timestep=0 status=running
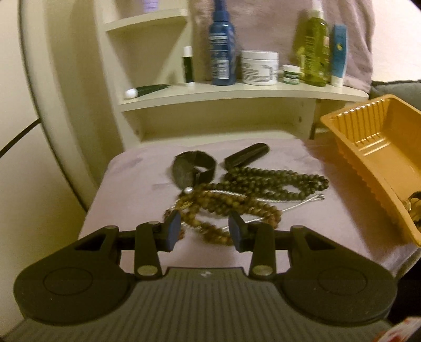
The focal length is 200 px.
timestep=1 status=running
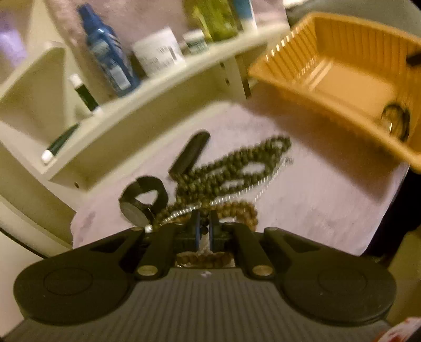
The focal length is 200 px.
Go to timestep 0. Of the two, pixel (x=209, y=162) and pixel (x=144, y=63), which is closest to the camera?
pixel (x=209, y=162)
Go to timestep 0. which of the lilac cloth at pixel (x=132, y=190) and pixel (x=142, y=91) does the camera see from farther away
pixel (x=142, y=91)
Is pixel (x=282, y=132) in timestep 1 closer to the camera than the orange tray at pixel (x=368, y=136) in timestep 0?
yep
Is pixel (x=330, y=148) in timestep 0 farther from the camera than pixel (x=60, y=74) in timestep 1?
yep
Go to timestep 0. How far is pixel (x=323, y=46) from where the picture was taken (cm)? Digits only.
25.0
